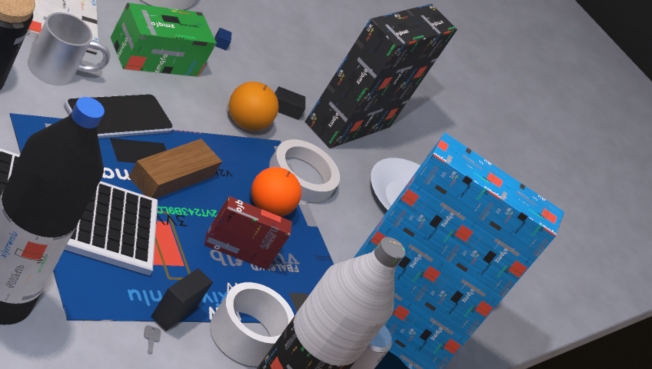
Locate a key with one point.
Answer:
(151, 336)

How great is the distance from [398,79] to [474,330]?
18.68 inches

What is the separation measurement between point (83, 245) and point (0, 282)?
18.5cm

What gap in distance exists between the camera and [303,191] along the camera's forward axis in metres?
1.957

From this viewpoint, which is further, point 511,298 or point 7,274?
point 511,298

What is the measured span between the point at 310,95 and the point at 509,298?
0.452m

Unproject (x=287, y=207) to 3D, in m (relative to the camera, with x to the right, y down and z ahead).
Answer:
(-0.053, 0.032, 1.878)

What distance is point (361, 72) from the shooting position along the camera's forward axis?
2.014 meters

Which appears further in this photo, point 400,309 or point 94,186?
point 400,309

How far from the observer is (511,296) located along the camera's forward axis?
2.047 m

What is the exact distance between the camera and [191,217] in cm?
183.0

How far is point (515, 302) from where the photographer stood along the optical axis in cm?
204.1

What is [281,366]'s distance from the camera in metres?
1.565

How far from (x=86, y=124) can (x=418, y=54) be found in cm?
76.9

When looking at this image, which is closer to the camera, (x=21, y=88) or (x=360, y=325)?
(x=360, y=325)

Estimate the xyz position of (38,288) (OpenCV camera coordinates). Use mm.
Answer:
(-325, 118, 1538)

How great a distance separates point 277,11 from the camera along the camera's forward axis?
229.2 cm

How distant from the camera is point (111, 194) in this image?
5.795 feet
